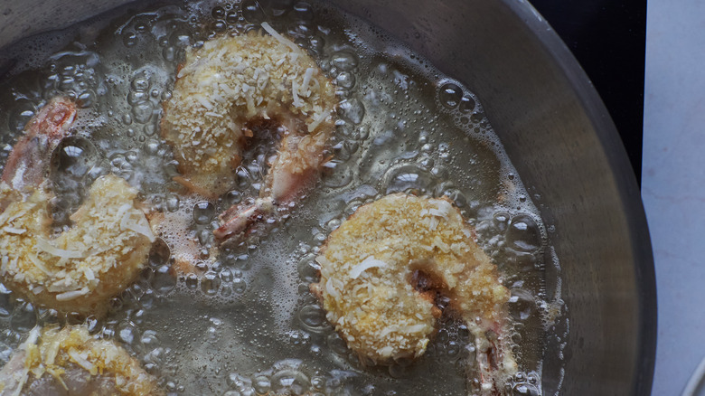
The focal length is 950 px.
[request] The shrimp tail seen at (243, 220) — depth? In m, please.
[reply] 0.311 m
[request] how far between the breaded shrimp seen at (244, 111) and the shrimp tail seen at (243, 220)
In m, please.
[reply] 0.035 m
[request] Checking: how far is pixel (345, 99) from the shredded coconut flake seen at (57, 250)? In m, please.
[reply] 0.106 m
[request] Find the depth of the shredded coconut flake seen at (57, 250). In m, please.
[reply] 0.293 m
[request] Judging from the image, how far is pixel (440, 55) from the oil bubble seen at (74, 156)? In m, please.
[reply] 0.128 m
[request] Estimate the distance from the camera to the oil bubble seen at (74, 156). In m, please.
[reply] 0.319 m
